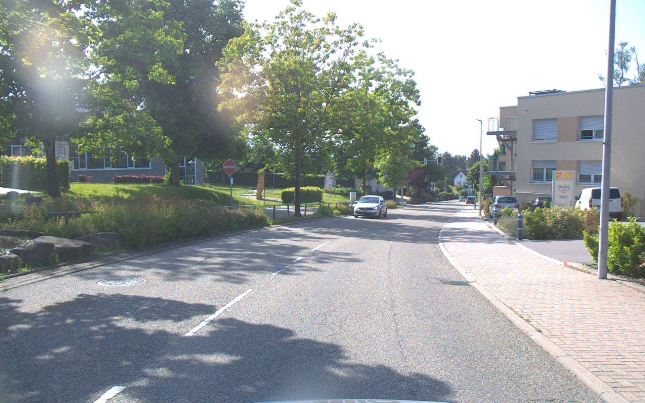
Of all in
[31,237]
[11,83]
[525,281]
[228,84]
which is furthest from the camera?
[228,84]

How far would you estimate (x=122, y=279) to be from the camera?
9547 mm

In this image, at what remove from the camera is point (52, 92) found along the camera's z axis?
23.9 m

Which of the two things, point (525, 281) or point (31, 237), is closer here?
point (525, 281)

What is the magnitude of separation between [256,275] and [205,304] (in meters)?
2.68

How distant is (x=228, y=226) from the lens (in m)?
20.0

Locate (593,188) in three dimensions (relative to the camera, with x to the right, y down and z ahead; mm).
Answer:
(15624, -549, 31945)

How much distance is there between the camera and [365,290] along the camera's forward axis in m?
8.94

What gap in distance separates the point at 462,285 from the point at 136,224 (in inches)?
320

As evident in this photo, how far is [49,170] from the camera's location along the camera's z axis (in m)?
28.0

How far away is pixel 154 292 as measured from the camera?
27.1ft

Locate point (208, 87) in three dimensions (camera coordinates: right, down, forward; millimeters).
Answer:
(-8719, -7765, 39740)

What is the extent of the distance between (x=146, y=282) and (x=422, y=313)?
193 inches

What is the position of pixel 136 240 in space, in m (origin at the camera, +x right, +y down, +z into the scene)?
(-4.71, 1.00, 13.36)

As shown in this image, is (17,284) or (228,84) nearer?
(17,284)

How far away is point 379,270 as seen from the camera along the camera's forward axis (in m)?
11.3

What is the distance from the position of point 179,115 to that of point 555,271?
32.9 meters

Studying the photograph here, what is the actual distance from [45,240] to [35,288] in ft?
9.29

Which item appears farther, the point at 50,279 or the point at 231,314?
the point at 50,279

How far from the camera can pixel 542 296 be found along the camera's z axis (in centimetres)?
847

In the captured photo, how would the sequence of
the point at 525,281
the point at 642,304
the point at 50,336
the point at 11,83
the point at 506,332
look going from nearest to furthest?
the point at 50,336, the point at 506,332, the point at 642,304, the point at 525,281, the point at 11,83

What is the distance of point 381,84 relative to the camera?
166ft

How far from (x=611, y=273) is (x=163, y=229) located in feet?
35.7
